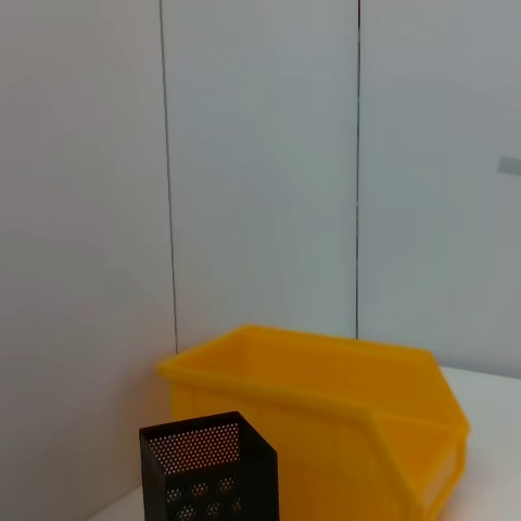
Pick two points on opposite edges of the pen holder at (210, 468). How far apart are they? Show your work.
Physical size ≈ 8.7 cm
Opposite edges: (141, 466), (277, 466)
Size in the image = 277 − 141 = 136 px
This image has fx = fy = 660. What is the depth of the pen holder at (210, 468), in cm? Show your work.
Depth = focal length × physical size / size in the image = 660 × 8.7 / 136 = 42.2 cm
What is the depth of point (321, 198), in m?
0.852
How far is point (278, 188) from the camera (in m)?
0.756
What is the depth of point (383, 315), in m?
0.933
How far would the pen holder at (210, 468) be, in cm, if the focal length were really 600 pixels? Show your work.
Depth = focal length × physical size / size in the image = 600 × 8.7 / 136 = 38.4 cm
